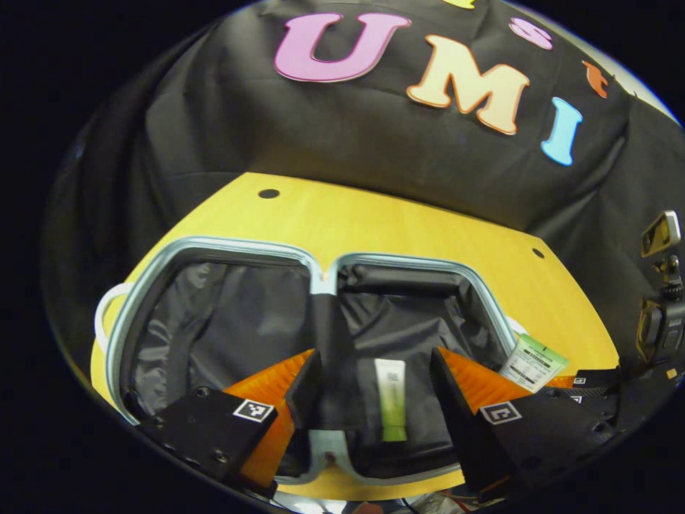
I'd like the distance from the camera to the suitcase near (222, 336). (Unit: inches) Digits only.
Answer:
8.1
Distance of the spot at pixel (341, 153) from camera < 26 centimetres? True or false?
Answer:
false
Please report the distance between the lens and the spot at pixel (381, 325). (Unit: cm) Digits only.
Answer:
27.6
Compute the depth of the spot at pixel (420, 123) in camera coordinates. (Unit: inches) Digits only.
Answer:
18.0
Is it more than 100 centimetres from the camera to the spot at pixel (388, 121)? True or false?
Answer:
false
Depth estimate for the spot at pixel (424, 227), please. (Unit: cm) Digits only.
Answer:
52.9
